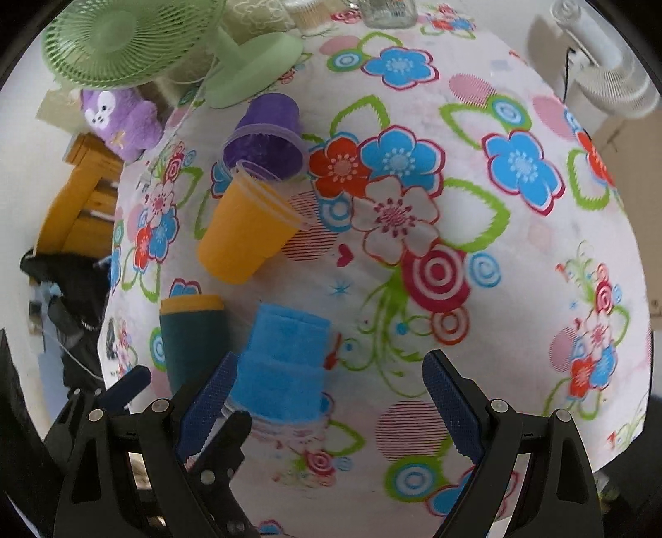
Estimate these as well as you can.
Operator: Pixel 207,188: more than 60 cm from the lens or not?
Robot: No
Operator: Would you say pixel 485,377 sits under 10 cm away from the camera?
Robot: No
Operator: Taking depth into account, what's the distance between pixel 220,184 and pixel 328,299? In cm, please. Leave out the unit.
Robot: 18.6
